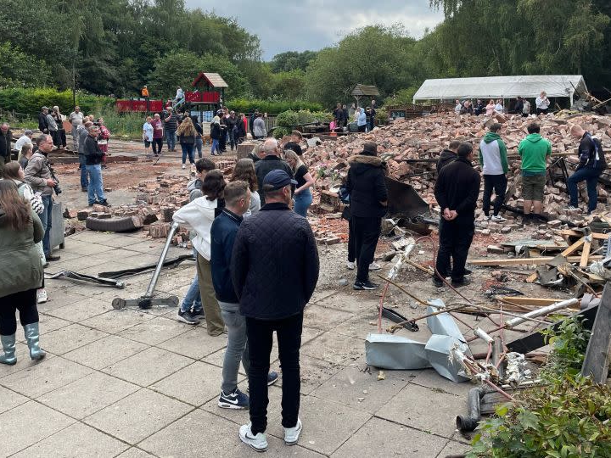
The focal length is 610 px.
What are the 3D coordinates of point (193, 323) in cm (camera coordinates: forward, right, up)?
(647, -119, -100)

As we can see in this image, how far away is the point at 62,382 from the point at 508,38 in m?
38.0

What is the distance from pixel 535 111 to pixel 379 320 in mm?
26038

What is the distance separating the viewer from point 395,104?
36932mm

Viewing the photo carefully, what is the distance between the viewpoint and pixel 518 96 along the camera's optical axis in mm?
29756

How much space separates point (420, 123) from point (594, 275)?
576 inches

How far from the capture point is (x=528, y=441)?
320 cm

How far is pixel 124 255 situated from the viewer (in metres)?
9.64

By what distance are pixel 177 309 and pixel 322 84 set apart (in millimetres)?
48078

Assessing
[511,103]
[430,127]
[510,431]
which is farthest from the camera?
[511,103]

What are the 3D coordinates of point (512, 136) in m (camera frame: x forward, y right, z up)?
(14.47, 4.92, 2.18)

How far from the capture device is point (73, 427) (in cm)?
444

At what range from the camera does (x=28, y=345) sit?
5690 mm

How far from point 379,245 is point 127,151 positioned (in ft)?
57.5

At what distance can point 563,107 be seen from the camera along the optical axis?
3057cm

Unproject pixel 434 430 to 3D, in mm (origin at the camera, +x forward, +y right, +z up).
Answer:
(4255, 902, -1404)

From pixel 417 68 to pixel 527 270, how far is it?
1881 inches

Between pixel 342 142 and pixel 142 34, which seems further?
pixel 142 34

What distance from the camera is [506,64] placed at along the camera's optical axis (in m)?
38.8

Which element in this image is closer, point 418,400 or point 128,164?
point 418,400

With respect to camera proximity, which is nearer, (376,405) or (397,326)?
(376,405)

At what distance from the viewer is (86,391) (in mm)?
5017

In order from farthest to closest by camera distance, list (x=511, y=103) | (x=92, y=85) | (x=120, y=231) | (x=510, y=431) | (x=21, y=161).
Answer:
(x=92, y=85), (x=511, y=103), (x=120, y=231), (x=21, y=161), (x=510, y=431)
